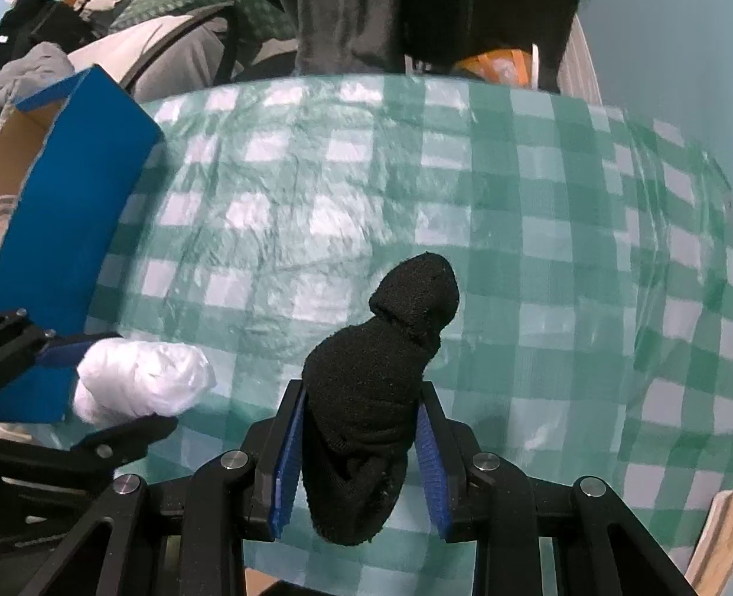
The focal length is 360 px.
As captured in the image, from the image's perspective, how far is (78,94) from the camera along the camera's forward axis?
7.27 inches

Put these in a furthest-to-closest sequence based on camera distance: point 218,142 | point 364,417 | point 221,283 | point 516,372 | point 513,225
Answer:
1. point 218,142
2. point 221,283
3. point 513,225
4. point 516,372
5. point 364,417

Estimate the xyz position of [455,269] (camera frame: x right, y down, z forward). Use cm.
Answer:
(5.4, -1.8, 21.8)

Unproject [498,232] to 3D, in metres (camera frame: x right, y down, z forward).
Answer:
(0.084, -0.042, 0.220)

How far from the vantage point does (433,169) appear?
0.238 m

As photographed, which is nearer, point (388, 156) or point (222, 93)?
point (388, 156)

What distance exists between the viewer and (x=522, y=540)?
0.052 meters

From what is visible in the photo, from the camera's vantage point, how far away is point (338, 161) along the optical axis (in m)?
0.251

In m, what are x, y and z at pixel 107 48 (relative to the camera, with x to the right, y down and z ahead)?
(-0.965, -0.943, 0.857)

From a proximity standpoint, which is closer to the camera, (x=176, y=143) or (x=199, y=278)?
(x=199, y=278)

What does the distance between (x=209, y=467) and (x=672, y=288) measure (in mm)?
277

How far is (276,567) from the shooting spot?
185 millimetres

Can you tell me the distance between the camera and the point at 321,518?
9.7 centimetres

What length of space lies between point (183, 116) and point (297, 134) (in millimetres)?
139

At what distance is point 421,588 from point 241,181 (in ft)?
1.022

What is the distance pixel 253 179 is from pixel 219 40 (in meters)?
1.249

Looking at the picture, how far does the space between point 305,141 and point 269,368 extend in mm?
170

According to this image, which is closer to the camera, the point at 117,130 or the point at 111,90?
the point at 111,90

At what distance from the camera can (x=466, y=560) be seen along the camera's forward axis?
6.72 inches

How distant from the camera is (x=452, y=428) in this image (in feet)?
0.303

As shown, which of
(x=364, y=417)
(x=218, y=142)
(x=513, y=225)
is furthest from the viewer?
(x=218, y=142)

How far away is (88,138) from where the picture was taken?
0.210 metres

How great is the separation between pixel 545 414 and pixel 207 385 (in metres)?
0.182
